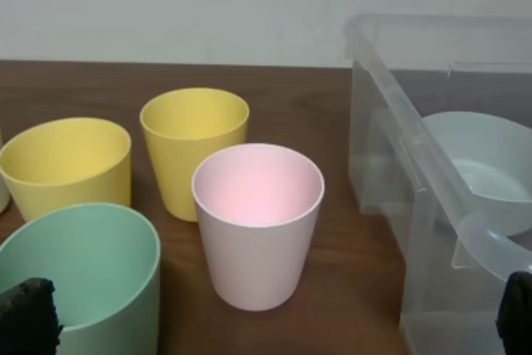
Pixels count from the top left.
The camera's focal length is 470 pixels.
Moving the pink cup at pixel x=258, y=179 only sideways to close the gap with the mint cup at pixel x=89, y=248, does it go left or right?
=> left
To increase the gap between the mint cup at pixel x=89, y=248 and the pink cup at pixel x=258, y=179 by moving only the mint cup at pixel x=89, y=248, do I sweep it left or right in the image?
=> left
